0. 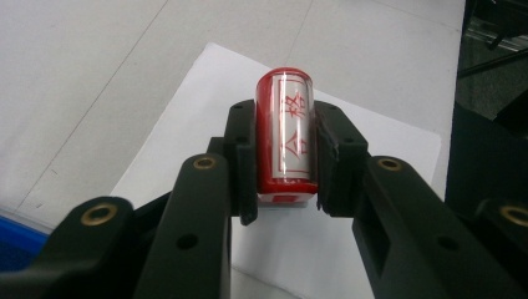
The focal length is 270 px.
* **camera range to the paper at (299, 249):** 127 millimetres
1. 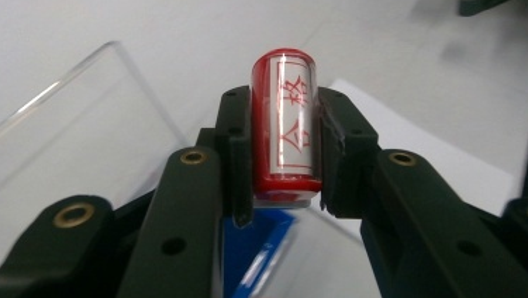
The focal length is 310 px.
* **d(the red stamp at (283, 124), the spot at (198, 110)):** 149 millimetres
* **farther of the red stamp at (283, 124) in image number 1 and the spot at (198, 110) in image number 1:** the spot at (198, 110) in image number 1
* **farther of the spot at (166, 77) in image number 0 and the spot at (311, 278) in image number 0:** the spot at (166, 77) in image number 0
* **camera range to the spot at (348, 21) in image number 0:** 186 millimetres
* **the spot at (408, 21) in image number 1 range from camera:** 306 millimetres
